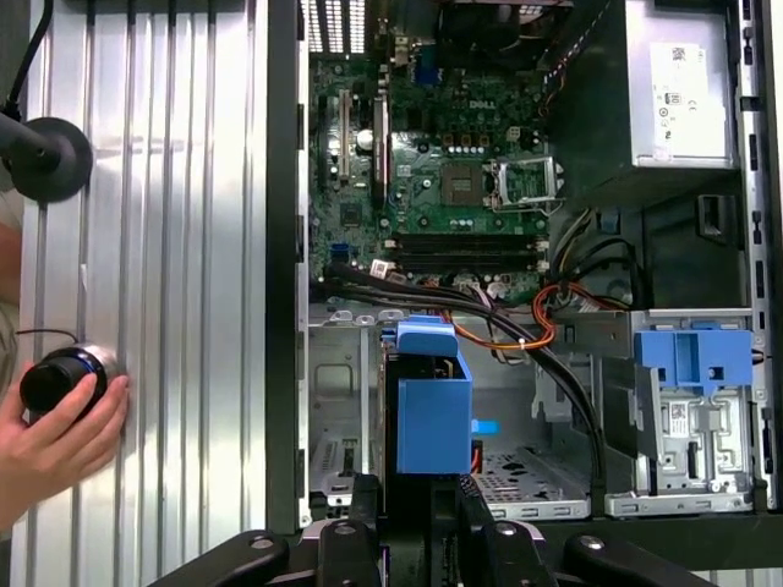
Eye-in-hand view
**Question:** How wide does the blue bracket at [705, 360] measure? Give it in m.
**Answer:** My estimate is 0.043 m.

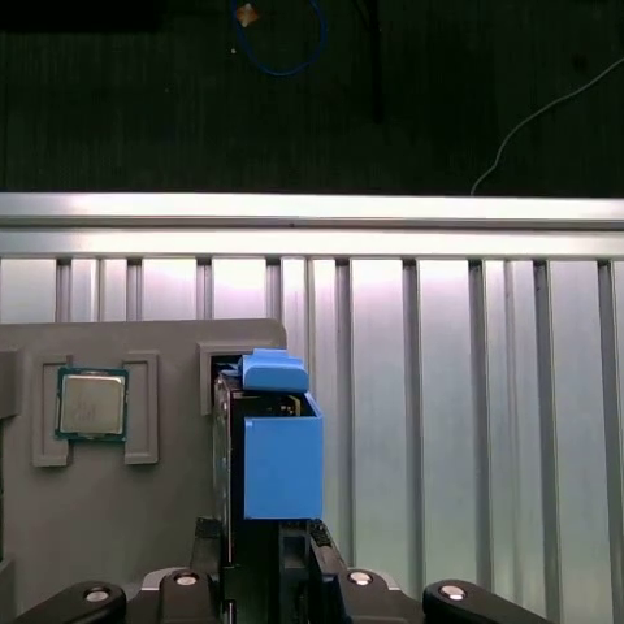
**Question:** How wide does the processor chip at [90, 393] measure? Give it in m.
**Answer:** My estimate is 0.035 m.

